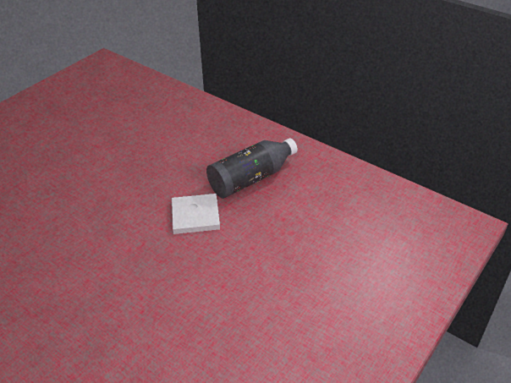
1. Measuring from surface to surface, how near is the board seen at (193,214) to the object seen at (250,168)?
6 mm
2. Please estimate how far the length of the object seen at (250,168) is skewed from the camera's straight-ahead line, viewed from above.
54 deg
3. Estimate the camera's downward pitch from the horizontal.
43 deg
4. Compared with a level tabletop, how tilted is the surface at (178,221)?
0 deg
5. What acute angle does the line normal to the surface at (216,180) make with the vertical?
90 deg
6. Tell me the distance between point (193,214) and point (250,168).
127 mm
